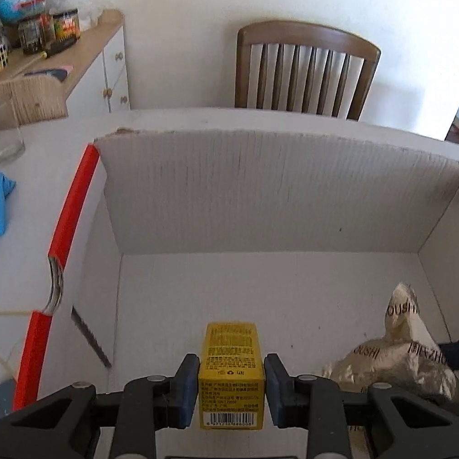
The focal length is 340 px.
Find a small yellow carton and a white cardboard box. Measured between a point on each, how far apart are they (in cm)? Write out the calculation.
Small yellow carton: pixel (231, 378), depth ≈ 12.7 cm
White cardboard box: pixel (279, 195), depth ≈ 23.7 cm
Gap in the image plane ≈ 10.4 cm
Depth gap = 23.7 - 12.7 = 11.0 cm
Distance = √(gap in the image plane² + depth gap²) = √(10.4² + 11.0²) = 15.1 cm
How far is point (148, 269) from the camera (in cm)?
26.5
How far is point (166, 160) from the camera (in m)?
0.207
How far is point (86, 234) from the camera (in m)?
0.168
